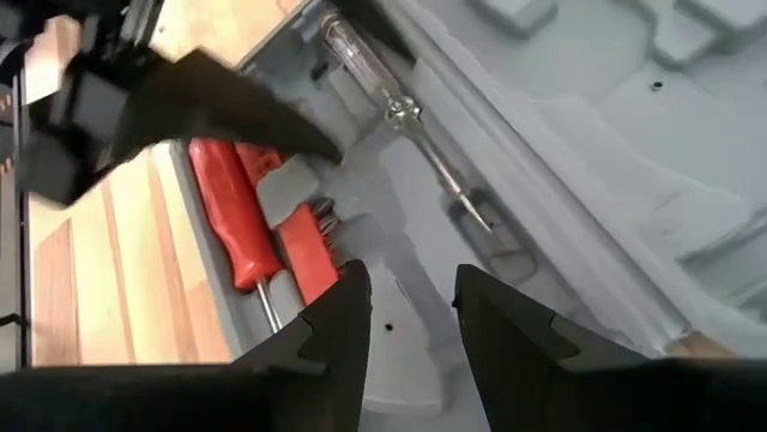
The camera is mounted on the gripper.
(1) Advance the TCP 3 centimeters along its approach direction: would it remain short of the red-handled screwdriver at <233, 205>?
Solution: yes
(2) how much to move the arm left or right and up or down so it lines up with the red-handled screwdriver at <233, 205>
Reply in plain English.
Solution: Needs 7.5 centimeters to the left and 0.1 centimeters up to point at the red-handled screwdriver at <233, 205>.
